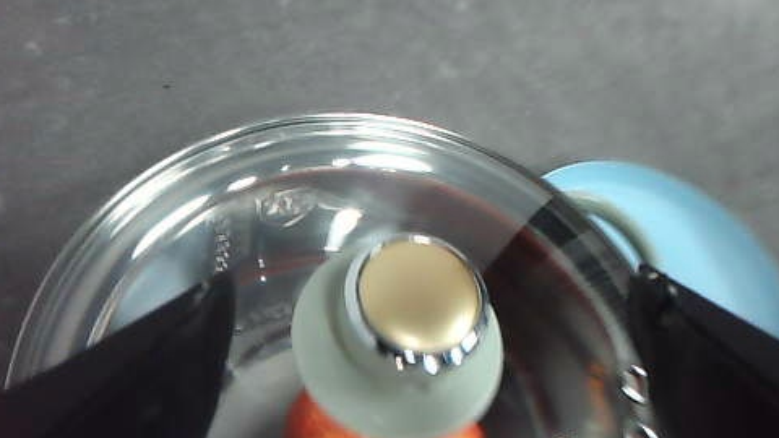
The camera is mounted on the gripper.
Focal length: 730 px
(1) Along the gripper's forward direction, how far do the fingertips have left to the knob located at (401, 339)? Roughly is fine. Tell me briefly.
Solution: 7 centimeters in the pointing direction.
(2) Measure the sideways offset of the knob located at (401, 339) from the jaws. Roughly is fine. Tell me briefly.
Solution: Estimate: 1 centimeter to the left.
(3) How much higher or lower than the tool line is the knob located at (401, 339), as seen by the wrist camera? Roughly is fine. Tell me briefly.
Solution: 6 centimeters down in the wrist view.
